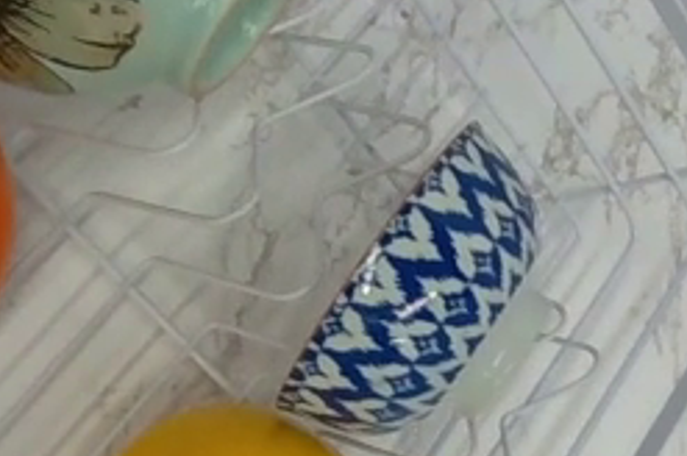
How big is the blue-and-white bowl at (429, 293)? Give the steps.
Actual size ≈ 9.3 cm
Edge pixels: (353, 429), (528, 192)
Size in the image = sqrt((528 - 353)^2 + (429 - 192)^2) = 295 px
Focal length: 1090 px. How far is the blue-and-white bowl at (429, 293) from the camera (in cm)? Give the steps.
Depth = focal length * actual size / size in the image = 1090 * 9.3 / 295 = 34.4 cm
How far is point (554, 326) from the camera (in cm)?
50.1
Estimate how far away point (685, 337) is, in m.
0.57
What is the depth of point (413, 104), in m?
0.46
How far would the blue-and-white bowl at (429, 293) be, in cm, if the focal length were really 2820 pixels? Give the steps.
Depth = focal length * actual size / size in the image = 2820 * 9.3 / 295 = 88.9 cm
